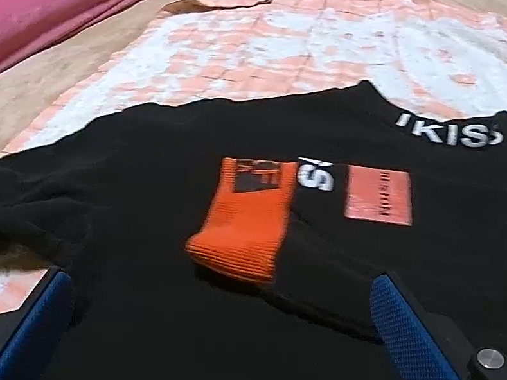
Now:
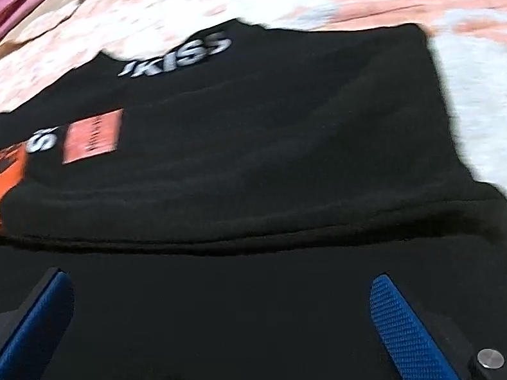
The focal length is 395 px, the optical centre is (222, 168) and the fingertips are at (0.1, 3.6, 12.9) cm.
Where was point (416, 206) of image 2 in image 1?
out of view
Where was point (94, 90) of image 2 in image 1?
[360, 128]
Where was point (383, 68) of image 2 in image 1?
out of view
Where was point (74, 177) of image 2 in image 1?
[350, 238]
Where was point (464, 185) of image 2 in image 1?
out of view
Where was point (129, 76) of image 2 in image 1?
[407, 130]
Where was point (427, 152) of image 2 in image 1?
out of view
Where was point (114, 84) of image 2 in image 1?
[385, 132]
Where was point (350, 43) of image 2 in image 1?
out of view
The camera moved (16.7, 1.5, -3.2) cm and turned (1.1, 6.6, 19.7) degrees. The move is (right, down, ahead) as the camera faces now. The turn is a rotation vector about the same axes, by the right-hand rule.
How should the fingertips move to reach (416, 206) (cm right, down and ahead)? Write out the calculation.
In image 1: out of view, so can't triangulate
Depth by eye: about 16.1 cm
Right of the camera: about 8.7 cm
Down from the camera: about 1.7 cm
Offset = (right, down, depth) - fingertips = (8.7, 1.7, 16.1) - (0.1, 3.6, 12.9) = (8.6, -1.9, 3.2) cm
If I closed now, would that point be between the fingertips? no
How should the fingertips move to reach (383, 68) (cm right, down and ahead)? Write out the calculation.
In image 1: out of view, so can't triangulate
Depth by eye: about 23.2 cm
Right of the camera: about 10.3 cm
Down from the camera: about -6.4 cm
Offset = (right, down, depth) - fingertips = (10.3, -6.4, 23.2) - (0.1, 3.6, 12.9) = (10.2, -10.0, 10.3) cm
If I closed now, would that point be between the fingertips? no
